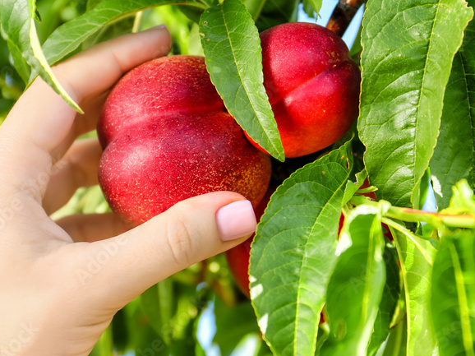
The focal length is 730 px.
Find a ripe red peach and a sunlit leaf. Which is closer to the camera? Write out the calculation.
Ripe red peach: at (172, 141), depth ≈ 27.1 cm
Sunlit leaf: at (412, 53), depth ≈ 24.5 cm
Comparison: 24.5 < 27.1
Closer to the camera: sunlit leaf
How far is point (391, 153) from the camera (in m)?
0.245
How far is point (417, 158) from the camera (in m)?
0.241
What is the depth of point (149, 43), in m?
0.325
